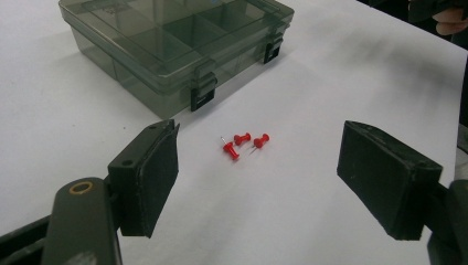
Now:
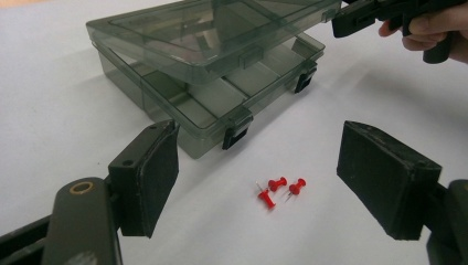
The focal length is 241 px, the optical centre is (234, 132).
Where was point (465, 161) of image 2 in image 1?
[426, 119]
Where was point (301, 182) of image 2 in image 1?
[265, 137]
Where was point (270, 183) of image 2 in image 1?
[235, 138]
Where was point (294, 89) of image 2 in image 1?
[263, 60]
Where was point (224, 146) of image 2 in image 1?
[192, 108]
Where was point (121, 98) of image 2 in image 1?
[96, 71]
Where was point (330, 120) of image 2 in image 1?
[298, 86]
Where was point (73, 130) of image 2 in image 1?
[50, 99]
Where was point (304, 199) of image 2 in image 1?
[267, 152]
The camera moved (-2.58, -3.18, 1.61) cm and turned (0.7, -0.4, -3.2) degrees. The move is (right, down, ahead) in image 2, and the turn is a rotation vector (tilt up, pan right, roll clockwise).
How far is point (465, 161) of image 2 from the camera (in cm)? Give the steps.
Same point in image 1: (426, 119)
Lens distortion: small
Corrected for the turn = (426, 119) rotated by (-0.7, 0.4, 3.2) degrees = (429, 133)
Shift in x = 429 − 465 = -36 px
Pixels from centre = 429 − 234 = 195 px
Depth = (focal length × move right − pixels from centre × move ahead) / shift = (241 × (-2.58) − 195 × 1.61) / (-36) = (-621.78 − 313.95) / (-36) = -935.73 / (-36) = 26.0 cm
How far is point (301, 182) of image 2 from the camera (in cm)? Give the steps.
Same point in image 1: (265, 137)
Lens distortion: small
Corrected for the turn = (265, 137) rotated by (-0.7, 0.4, 3.2) degrees = (266, 142)
Shift in y = 142 − 182 = -40 px
Pixels from centre = 142 − 132 = 10 px
Depth = (focal length × move down − pixels from centre × move ahead) / shift = (241 × (-3.18) − 10 × 1.61) / (-40) = (-766.38 − 16.1) / (-40) = -782.48 / (-40) = 19.6 cm
